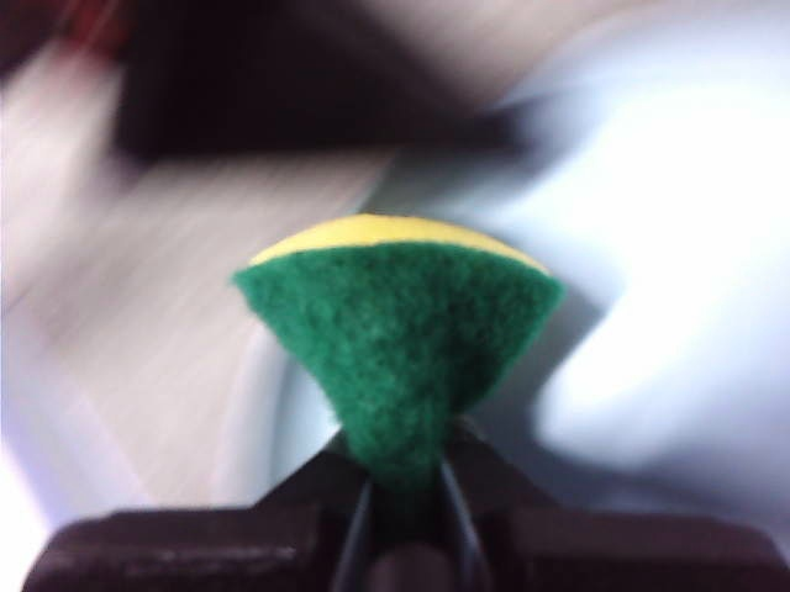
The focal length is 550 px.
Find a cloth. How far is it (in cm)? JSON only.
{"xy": [403, 334], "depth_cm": 9.2}
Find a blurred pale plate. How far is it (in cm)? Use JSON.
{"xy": [667, 247], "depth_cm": 16.8}
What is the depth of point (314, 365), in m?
0.097
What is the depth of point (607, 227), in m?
0.175
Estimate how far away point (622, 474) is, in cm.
16.1
